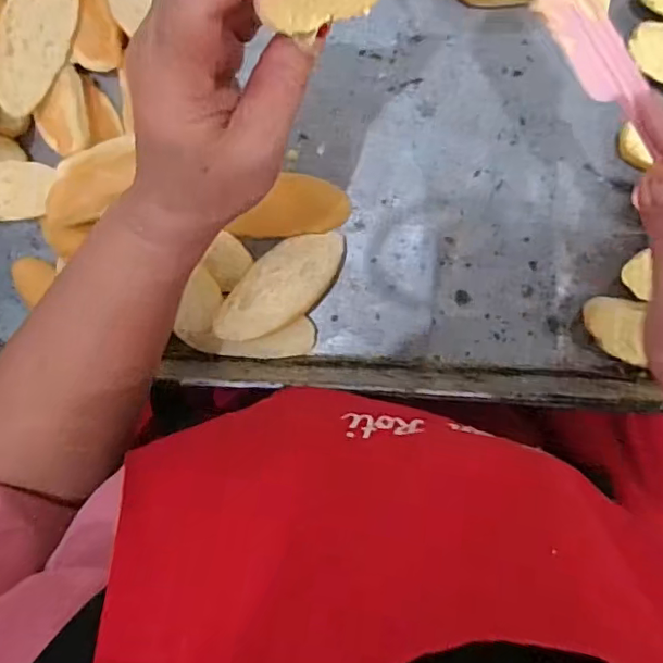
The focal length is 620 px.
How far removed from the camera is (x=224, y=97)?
0.756 feet

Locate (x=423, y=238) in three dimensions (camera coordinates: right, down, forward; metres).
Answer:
(0.058, -0.061, 0.402)

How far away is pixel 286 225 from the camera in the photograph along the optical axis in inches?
15.81

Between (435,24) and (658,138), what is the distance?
8.23 inches

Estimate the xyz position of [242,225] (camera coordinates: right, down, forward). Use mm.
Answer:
(-59, -71, 399)

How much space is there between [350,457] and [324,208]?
19.2 centimetres

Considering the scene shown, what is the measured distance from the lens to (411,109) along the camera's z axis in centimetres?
39.1

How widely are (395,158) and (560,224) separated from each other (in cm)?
11.1

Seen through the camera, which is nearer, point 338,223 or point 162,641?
point 162,641

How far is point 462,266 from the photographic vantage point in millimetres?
403

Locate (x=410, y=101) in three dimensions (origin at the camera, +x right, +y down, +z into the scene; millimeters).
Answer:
(49, -148, 390)

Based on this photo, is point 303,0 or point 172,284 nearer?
point 303,0

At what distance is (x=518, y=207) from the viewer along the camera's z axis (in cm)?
39.5

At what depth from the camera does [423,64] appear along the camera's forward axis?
38.6 centimetres

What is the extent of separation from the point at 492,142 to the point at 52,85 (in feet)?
0.94

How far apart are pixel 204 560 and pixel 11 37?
13.48 inches

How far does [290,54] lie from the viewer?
0.23 metres

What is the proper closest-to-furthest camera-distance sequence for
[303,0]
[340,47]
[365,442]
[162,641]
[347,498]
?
[162,641] → [303,0] → [347,498] → [365,442] → [340,47]

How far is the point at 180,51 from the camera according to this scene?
0.20 metres

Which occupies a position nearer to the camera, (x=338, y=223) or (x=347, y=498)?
(x=347, y=498)

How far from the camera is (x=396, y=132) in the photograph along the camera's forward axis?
39.4cm

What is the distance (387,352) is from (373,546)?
0.20 m

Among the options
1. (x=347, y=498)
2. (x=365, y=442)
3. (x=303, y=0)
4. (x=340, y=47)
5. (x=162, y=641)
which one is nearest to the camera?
(x=162, y=641)
